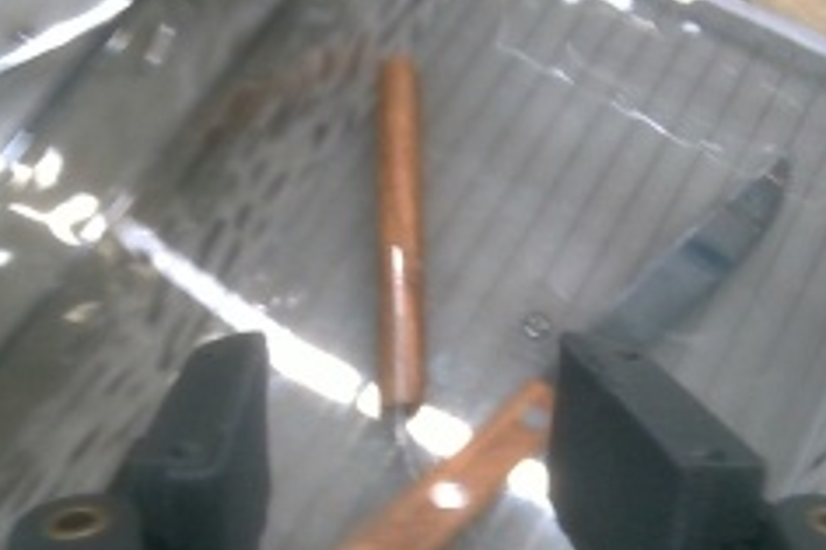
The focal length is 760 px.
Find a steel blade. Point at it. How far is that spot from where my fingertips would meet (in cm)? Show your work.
Where the fingertips would meet: pixel (402, 384), depth ≈ 11.2 cm
Steel blade: pixel (698, 264), depth ≈ 21.0 cm
Forward = object depth − fingertip depth = 21.0 − 11.2 = 9.8 cm
Right of the fingertips ≈ 9.0 cm
Down from the fingertips ≈ -2.7 cm
Total distance = √(forward² + right² + down²) = √(9.8² + 9.0² + (-2.7)²) = 13.6 cm
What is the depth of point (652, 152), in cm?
22.1
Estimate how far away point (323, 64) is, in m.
0.180
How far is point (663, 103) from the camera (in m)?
0.226
